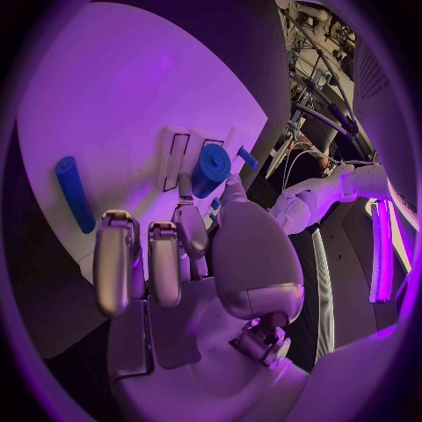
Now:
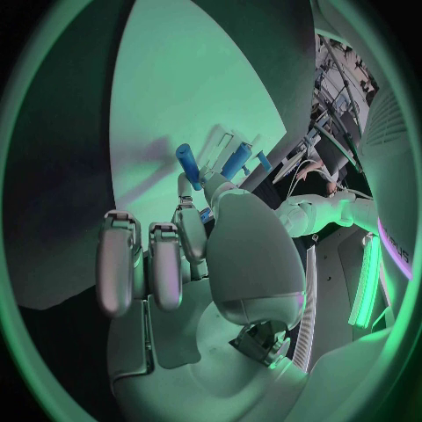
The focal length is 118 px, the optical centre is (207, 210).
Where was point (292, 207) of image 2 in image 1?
[289, 200]
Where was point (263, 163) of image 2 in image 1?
[246, 159]
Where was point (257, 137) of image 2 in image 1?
[231, 131]
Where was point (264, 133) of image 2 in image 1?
[239, 124]
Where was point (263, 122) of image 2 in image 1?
[234, 111]
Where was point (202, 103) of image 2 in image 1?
[130, 107]
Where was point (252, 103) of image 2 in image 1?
[210, 87]
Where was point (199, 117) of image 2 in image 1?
[132, 127]
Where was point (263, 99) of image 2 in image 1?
[224, 80]
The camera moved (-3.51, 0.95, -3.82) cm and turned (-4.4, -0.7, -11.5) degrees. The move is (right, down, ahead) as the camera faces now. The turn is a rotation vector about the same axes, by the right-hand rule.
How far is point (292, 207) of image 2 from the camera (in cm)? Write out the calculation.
Match in image 1: (289, 200)
Lens distortion: too large to triangulate
Estimated depth ≈ 31.6 cm
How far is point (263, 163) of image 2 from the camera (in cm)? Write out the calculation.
Match in image 1: (246, 159)
Lens distortion: too large to triangulate
Estimated depth ≈ 24.5 cm
